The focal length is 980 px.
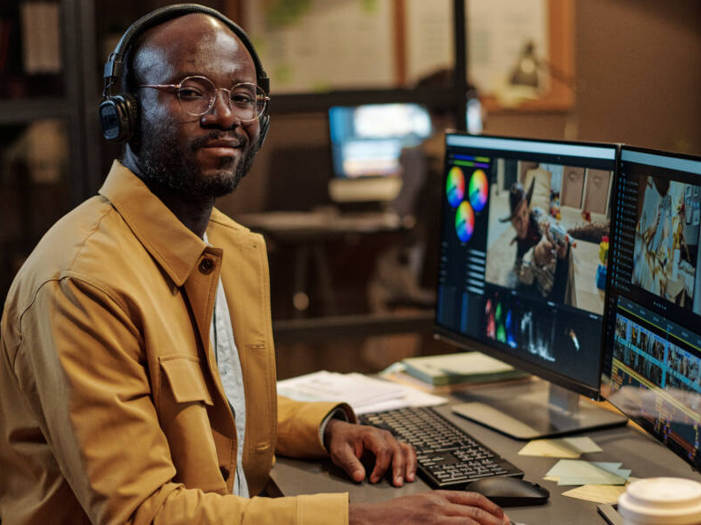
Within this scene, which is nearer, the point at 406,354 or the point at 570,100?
the point at 406,354

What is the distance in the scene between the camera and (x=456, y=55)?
3.28 m

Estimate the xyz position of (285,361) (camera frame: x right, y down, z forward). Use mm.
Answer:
(-305, 465, 4600)

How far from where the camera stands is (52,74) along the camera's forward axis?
472 cm

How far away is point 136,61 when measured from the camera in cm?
147

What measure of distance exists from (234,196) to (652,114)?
103 inches

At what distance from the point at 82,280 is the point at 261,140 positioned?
1.56ft

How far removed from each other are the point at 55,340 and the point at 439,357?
1087mm

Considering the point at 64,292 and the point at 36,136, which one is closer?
the point at 64,292

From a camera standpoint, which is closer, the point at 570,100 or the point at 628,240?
the point at 628,240

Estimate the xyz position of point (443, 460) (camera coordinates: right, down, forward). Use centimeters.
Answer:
(14, 31, 153)

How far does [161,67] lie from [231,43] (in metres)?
0.11

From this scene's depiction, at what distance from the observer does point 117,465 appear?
119cm

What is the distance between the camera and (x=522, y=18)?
572cm

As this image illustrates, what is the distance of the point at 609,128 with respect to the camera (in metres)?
5.90

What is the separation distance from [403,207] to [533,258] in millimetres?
3126

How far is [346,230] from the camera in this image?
492 centimetres

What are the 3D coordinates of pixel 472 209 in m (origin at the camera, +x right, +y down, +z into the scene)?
(0.22, -0.10, 1.81)

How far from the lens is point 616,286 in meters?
1.42

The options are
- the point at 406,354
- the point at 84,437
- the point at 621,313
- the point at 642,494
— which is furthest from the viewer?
the point at 406,354

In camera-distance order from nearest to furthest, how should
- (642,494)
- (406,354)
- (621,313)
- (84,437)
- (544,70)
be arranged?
1. (642,494)
2. (84,437)
3. (621,313)
4. (406,354)
5. (544,70)

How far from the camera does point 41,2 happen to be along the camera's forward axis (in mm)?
4403

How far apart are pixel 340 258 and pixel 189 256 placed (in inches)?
143
